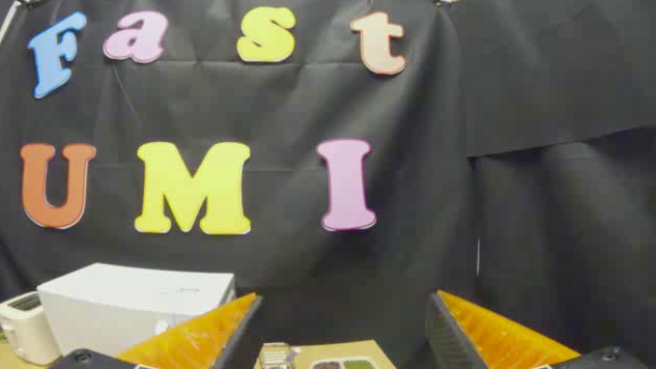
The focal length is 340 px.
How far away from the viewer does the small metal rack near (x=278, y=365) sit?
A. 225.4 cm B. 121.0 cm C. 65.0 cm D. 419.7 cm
C
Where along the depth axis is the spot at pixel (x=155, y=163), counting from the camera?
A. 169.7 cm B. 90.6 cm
B
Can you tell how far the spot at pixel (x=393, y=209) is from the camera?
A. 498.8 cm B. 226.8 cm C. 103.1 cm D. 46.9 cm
C
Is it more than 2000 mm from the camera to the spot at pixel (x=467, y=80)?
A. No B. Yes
A
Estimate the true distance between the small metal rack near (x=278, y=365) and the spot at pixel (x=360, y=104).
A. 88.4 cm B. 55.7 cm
A
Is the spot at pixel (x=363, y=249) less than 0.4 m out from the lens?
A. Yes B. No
B
